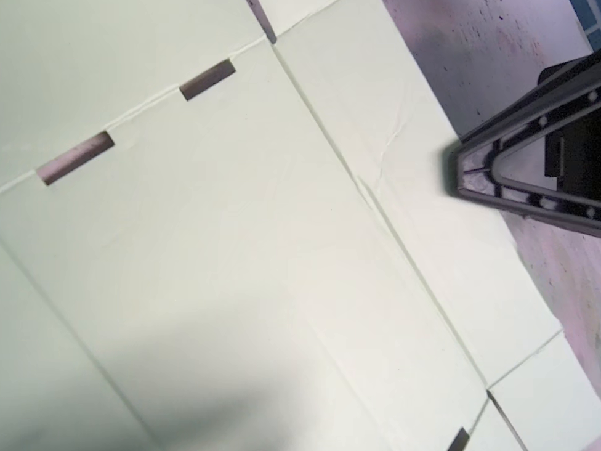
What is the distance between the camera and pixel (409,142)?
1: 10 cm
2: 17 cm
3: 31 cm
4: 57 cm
2
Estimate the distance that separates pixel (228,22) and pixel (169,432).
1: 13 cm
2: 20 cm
1
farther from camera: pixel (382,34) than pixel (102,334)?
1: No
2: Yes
2
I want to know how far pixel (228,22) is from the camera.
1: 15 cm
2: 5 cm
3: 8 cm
1
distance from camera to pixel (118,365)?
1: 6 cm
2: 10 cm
2
